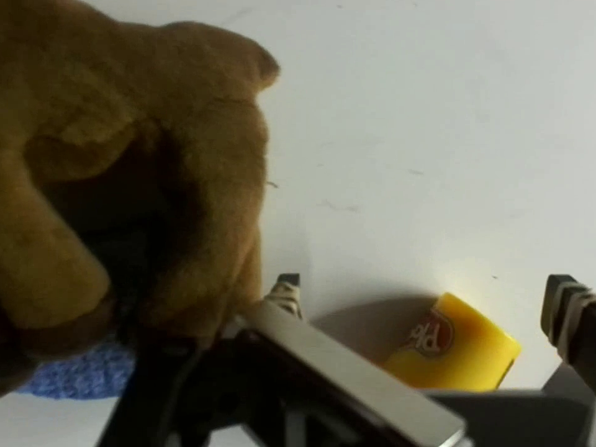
Q1. Tell me the distance from the viewpoint to the spot at pixel (382, 270). Tell me briefly.
A1. Around 19.6 cm.

Q2. How far does the camera sit from the spot at pixel (25, 212)? Tell me briefly.
A2. That's 12.5 cm.

Q3. How far from the brown toy @ (206, 143) is the yellow tub @ (472, 353)? Tell me briefly.
A3. Best guess: 12.2 cm.

Q4. At what distance from the camera does the brown toy @ (206, 143) appear? Tell me briefly.
A4. Around 13.2 cm.

Q5. Which is farther from the spot the photo was taken from, the spot at pixel (586, 364) or the yellow tub @ (472, 353)? Tell me briefly.
A5. The yellow tub @ (472, 353) is further.

Q6. Is the spot at pixel (566, 164) in excess of 30 cm from the lens? Yes or no?
A6. no

